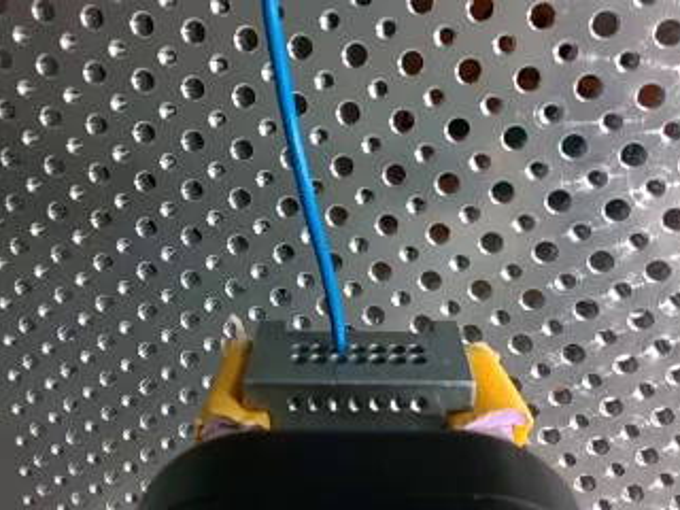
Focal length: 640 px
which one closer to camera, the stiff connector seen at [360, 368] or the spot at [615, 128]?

The stiff connector seen at [360, 368], I think.

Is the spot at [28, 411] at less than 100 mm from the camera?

no

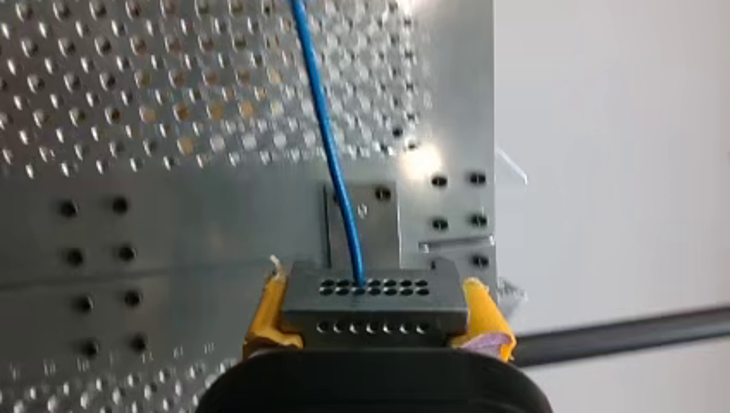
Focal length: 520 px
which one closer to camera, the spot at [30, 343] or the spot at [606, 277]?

The spot at [30, 343], I think.

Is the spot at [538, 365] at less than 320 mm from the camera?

no

